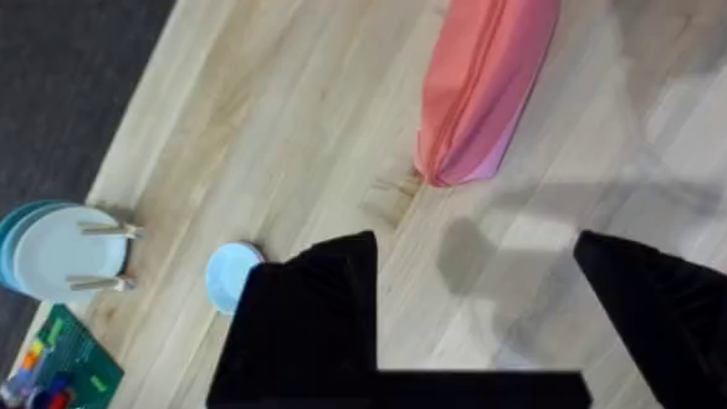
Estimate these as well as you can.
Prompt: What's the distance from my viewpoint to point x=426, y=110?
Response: 366 mm

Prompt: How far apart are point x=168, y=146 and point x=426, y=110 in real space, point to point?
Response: 361 mm

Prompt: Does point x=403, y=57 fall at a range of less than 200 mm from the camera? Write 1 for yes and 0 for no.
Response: 0

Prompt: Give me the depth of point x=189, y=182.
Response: 556 mm

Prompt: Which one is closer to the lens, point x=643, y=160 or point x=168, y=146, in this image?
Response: Point x=643, y=160

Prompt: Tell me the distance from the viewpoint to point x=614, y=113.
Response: 369 mm

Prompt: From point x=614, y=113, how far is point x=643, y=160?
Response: 45 mm

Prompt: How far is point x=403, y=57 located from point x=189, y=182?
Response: 297 mm

